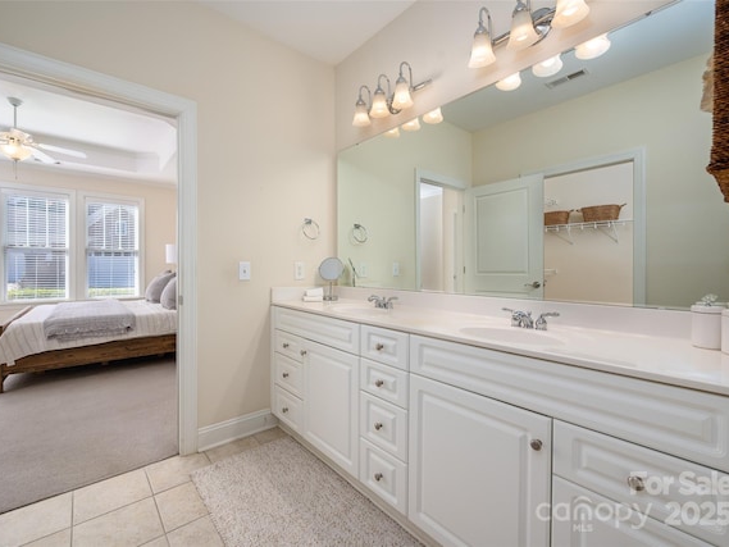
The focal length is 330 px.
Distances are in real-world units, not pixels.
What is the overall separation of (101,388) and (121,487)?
169cm

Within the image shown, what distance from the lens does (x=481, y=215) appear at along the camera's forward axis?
177 centimetres

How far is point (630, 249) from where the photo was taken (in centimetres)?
130

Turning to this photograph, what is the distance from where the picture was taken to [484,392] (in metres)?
1.06

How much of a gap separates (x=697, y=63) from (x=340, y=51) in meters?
2.02

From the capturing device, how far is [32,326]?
287 centimetres

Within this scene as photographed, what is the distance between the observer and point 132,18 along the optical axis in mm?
1690

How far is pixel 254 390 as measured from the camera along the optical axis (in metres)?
2.16

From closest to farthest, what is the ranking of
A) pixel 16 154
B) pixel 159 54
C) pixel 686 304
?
1. pixel 686 304
2. pixel 159 54
3. pixel 16 154

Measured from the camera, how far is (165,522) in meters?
1.39

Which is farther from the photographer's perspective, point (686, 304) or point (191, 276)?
point (191, 276)

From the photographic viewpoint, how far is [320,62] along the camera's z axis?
8.18 feet

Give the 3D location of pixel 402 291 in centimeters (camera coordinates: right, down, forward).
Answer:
(24, 12, 214)

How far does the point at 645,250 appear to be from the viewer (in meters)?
1.26

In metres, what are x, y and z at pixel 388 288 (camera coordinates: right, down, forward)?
(0.16, 0.10, 2.24)

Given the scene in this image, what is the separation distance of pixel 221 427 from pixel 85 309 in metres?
2.76

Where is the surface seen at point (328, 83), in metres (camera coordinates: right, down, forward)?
(-0.29, -1.48, 2.55)

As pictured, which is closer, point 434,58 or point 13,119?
point 434,58

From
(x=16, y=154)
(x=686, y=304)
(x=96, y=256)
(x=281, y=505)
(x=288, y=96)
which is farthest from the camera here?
(x=96, y=256)

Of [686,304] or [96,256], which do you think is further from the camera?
[96,256]

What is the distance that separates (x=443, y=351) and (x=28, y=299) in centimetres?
621

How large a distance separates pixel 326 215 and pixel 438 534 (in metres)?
2.02

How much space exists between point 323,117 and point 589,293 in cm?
213
